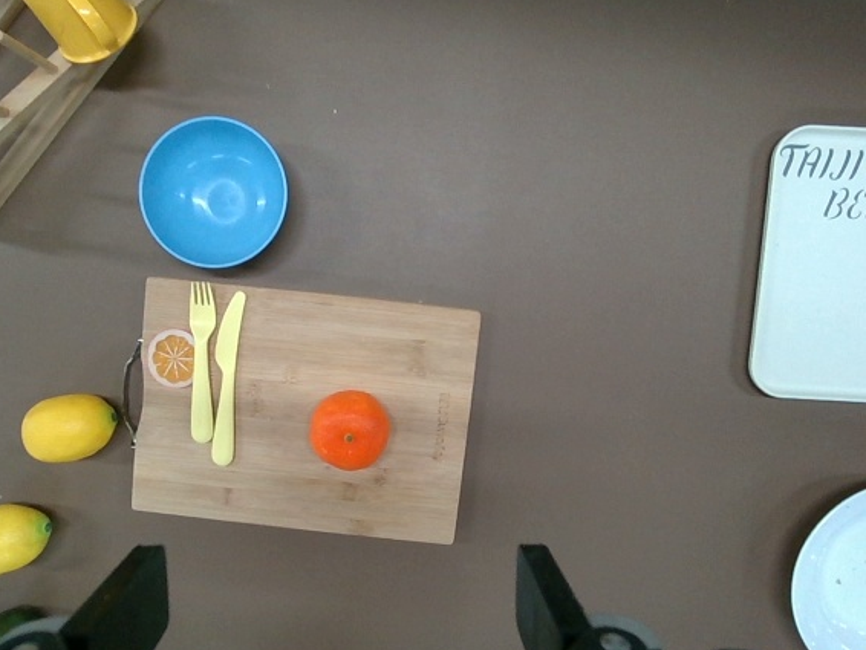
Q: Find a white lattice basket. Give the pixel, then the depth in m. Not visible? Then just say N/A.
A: N/A
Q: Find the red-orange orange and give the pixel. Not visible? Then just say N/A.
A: column 351, row 429
